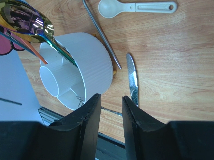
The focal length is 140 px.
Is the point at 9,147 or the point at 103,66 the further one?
the point at 103,66

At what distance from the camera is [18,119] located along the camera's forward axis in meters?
0.79

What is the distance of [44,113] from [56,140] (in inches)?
33.08

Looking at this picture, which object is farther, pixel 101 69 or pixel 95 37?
pixel 95 37

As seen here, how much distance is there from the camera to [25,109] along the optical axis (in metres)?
0.81

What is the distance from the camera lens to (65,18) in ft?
1.17

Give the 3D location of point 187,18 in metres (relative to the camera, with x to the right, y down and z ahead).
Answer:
(0.106, -0.081, 0.184)

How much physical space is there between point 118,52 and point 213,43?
0.513ft

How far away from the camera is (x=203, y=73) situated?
197mm

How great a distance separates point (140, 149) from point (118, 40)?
0.788 ft

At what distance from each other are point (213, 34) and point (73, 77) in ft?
0.75

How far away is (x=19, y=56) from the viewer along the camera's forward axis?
0.71 meters

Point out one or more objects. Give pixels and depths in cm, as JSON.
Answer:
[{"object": "white ceramic spoon", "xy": [131, 7], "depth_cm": 22.0}, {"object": "holder", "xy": [94, 66], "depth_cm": 24.2}, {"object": "silver knife", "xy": [132, 80], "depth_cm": 28.6}]

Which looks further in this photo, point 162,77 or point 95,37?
point 95,37

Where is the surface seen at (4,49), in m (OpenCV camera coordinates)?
(-0.350, -0.105, 0.500)

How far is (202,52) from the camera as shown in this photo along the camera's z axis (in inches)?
7.39

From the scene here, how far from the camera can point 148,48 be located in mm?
240

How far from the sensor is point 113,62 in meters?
0.30
